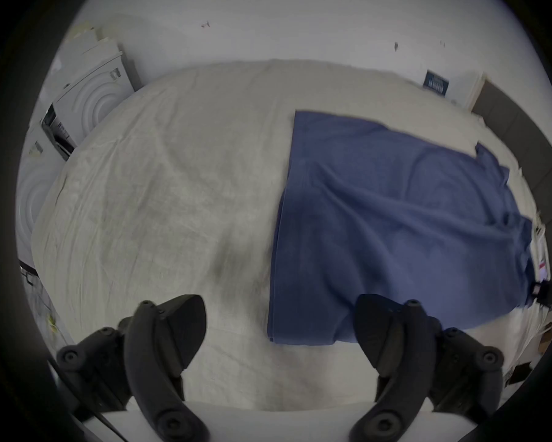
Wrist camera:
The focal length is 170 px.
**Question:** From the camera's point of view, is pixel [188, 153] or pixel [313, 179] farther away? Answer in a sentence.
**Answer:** Between pixel [313, 179] and pixel [188, 153], the one lying at greater depth is pixel [188, 153].

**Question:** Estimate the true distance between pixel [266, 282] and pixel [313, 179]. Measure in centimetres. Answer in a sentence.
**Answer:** A straight line from pixel [266, 282] to pixel [313, 179] would be 12.3 centimetres long.

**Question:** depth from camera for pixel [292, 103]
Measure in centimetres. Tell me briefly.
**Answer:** The image puts pixel [292, 103] at a depth of 28.5 centimetres.

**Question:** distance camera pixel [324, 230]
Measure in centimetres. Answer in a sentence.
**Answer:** In this image, the depth of pixel [324, 230] is roughly 16.5 centimetres.

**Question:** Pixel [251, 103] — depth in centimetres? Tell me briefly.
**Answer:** Pixel [251, 103] sits 29.1 centimetres from the camera.

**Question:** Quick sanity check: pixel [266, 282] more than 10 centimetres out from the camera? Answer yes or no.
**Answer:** yes

